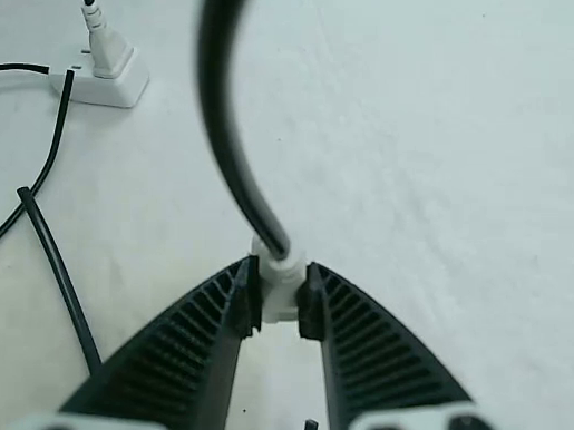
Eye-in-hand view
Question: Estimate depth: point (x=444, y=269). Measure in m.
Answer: 0.214 m, roughly.

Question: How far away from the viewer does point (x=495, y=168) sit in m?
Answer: Roughly 0.236 m from the viewpoint.

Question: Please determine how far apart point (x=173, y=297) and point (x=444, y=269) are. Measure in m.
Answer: Looks like 0.119 m.

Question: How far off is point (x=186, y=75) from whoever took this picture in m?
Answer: Depth: 0.297 m.

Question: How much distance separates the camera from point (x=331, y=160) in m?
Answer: 0.251 m, roughly.

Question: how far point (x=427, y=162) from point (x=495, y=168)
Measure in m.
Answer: Around 0.031 m, point to point.

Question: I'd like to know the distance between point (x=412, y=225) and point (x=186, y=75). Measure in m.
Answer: That's roughly 0.162 m.

